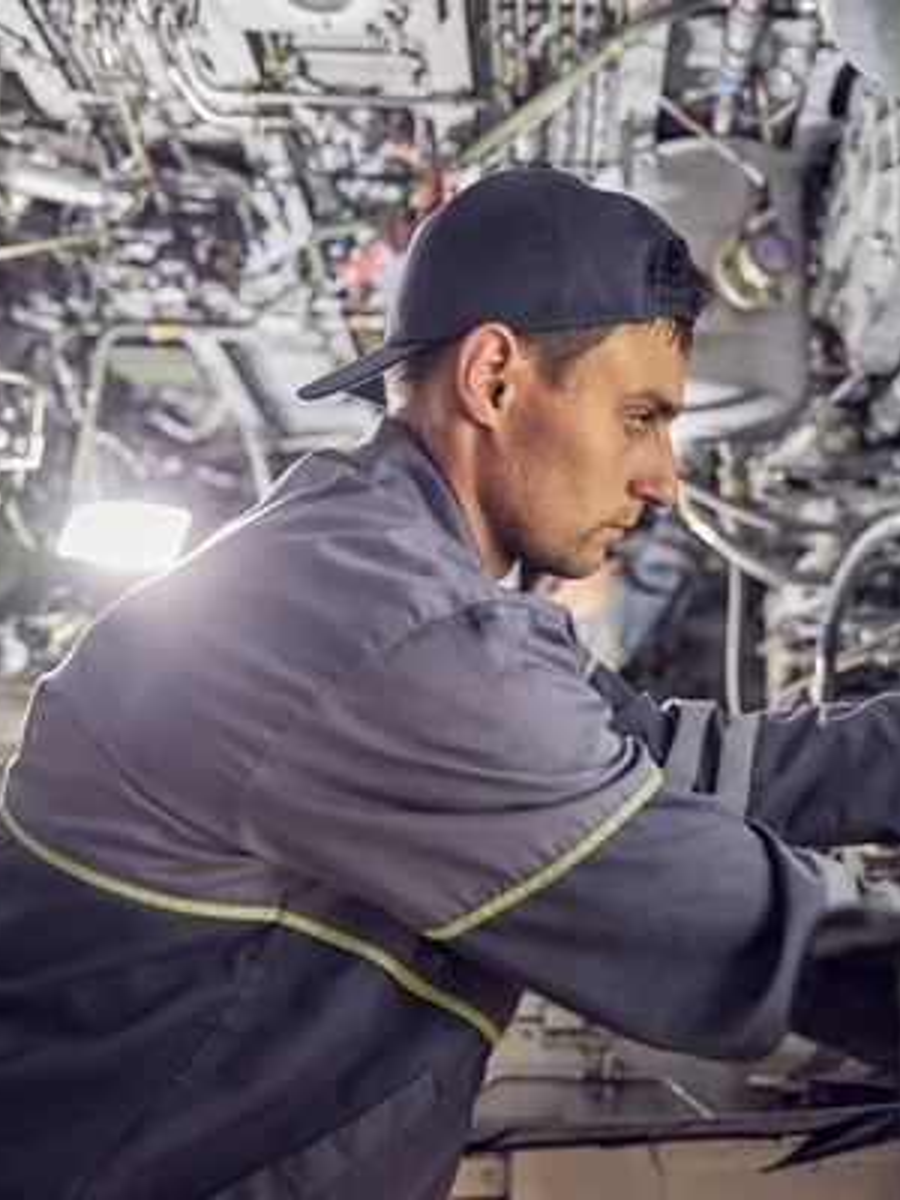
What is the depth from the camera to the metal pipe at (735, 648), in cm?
325.6
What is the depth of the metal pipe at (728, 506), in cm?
313.5
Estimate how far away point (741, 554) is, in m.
3.037
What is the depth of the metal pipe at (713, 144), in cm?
311.7
